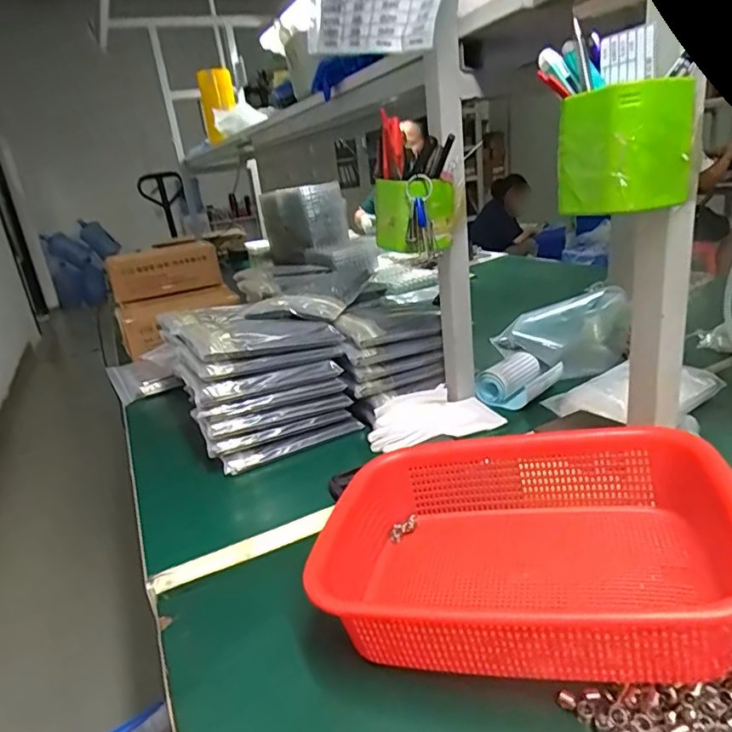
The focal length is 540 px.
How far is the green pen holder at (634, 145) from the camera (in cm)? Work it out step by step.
Edges: (626, 82), (626, 213)
Real size ≈ 9.3 cm
Size in pixels = 213 − 82 = 131 px
Depth = focal length × real size ÷ size in pixels = 540 × 9.3 ÷ 131 = 38.3 cm
